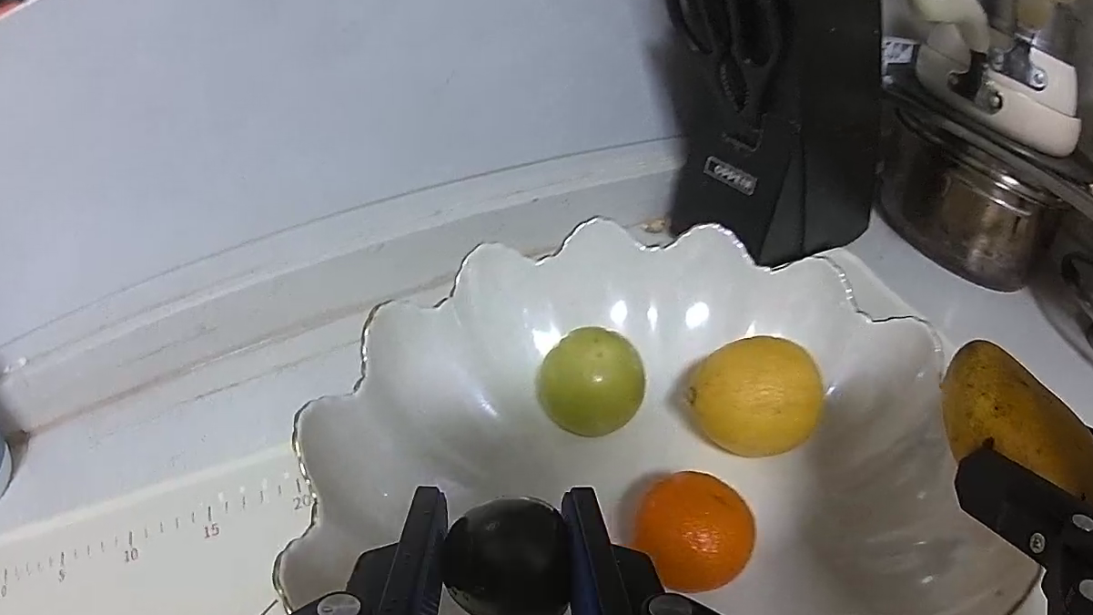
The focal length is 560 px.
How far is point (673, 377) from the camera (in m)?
0.277
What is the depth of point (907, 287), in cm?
36.0
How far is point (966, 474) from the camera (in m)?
0.111
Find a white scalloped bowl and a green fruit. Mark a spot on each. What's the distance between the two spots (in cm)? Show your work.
White scalloped bowl: pixel (871, 549), depth ≈ 19.7 cm
Green fruit: pixel (592, 381), depth ≈ 23.8 cm
Gap across the image ≈ 14.3 cm
Depth gap = 23.8 - 19.7 = 4.1 cm
Straight-line distance = √(gap across the image² + depth gap²) = √(14.3² + 4.1²) = 14.9 cm
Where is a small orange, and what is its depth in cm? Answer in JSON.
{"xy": [693, 525], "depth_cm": 18.2}
